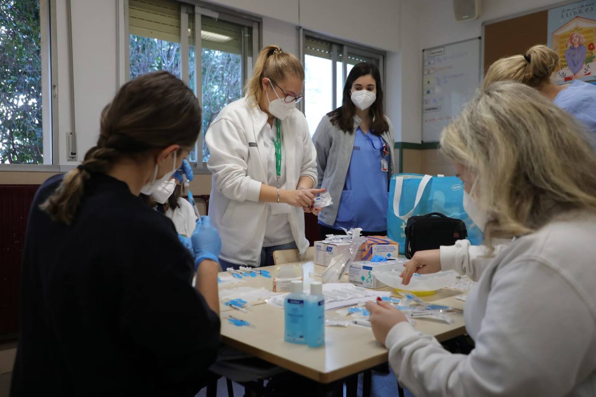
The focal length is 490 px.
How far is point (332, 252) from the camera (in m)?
2.238
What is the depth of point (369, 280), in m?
1.868
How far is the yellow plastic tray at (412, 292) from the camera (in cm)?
175.0
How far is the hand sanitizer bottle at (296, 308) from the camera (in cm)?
123.1
